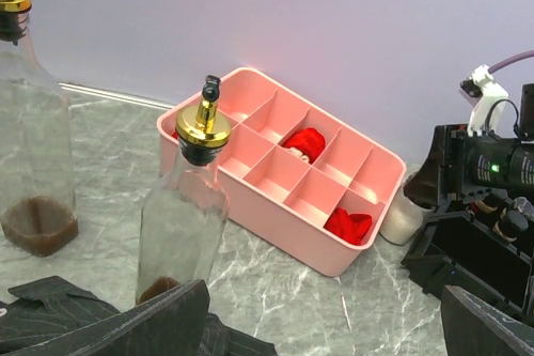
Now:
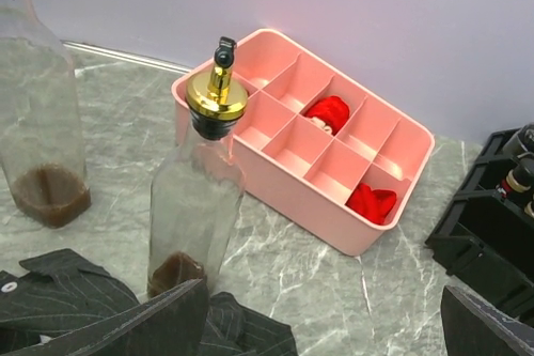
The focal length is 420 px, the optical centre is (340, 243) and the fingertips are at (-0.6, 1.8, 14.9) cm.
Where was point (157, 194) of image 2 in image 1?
[146, 219]
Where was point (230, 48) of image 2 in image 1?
[215, 85]
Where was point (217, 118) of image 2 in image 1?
[204, 145]
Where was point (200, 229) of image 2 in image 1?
[186, 253]
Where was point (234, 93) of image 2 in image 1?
[219, 124]
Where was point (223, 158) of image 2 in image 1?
[209, 184]
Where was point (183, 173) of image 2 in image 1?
[170, 200]
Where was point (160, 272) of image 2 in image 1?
[148, 293]
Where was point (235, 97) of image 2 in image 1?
[220, 127]
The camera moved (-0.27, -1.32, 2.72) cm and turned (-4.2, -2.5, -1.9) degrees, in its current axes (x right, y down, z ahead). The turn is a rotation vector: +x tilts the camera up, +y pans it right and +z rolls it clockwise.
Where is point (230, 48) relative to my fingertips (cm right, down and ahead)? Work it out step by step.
Same point in image 1: (215, 85)
Lens distortion: small
With the camera's turn undone = (215, 85) rotated by (4.2, 2.5, 1.9) degrees = (237, 47)
Disparity in x = 237 - 230 = 7 px, too small to triangulate
Depth: about 21.0 cm
Right of the camera = (x - centre x) * depth / focal length = (230 - 340) * 21.0 / 420 = -5.5 cm
Down from the camera = (y - centre y) * depth / focal length = (48 - 243) * 21.0 / 420 = -9.8 cm
Offset = (right, down, depth) - fingertips = (-5.5, -9.8, 21.0) - (-0.6, 1.8, 14.9) = (-4.9, -11.6, 6.1) cm
If I closed now, would that point be between the fingertips? no
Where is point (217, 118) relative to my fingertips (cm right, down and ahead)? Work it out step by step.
Same point in image 1: (204, 145)
Lens distortion: small
With the camera's turn undone = (204, 145) rotated by (4.2, 2.5, 1.9) degrees = (225, 109)
Disparity in y = 109 - 118 = -9 px, too small to triangulate
Depth: about 23.6 cm
Right of the camera = (x - centre x) * depth / focal length = (217 - 340) * 23.6 / 420 = -6.9 cm
Down from the camera = (y - centre y) * depth / focal length = (118 - 243) * 23.6 / 420 = -7.0 cm
Offset = (right, down, depth) - fingertips = (-6.9, -7.0, 23.6) - (-0.6, 1.8, 14.9) = (-6.3, -8.8, 8.7) cm
If I closed now, would that point be between the fingertips? no
